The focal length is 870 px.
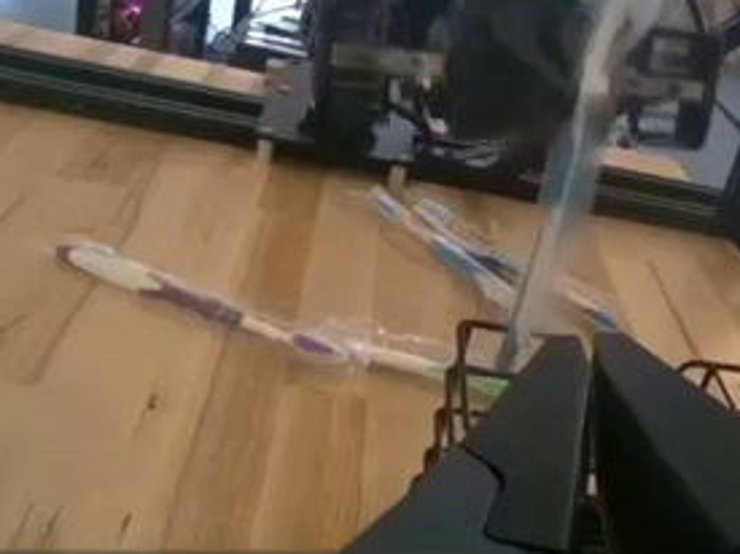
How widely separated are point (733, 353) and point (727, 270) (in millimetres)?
138

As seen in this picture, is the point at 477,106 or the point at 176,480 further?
the point at 176,480

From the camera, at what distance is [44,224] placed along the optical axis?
564mm

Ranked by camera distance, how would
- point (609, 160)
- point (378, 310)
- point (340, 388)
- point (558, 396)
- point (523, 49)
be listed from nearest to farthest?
point (558, 396)
point (523, 49)
point (340, 388)
point (378, 310)
point (609, 160)

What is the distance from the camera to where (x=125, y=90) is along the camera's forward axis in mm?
736

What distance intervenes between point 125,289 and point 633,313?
33.0 centimetres

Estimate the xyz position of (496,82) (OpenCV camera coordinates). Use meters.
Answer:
(0.053, -0.081, 0.353)

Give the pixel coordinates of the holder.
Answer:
[474, 391]

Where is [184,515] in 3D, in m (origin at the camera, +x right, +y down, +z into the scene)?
(-0.074, 0.097, 0.387)

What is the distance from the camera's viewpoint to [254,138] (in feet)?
2.350

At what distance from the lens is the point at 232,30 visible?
2769 mm

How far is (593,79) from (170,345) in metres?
0.276

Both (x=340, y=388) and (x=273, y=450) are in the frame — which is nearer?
(x=273, y=450)

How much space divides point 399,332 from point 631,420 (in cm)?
44.9

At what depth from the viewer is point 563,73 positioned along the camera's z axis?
339mm

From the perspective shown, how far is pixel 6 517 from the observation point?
1.224ft

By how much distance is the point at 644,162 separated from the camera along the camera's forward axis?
0.848 metres

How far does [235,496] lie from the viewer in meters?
0.400
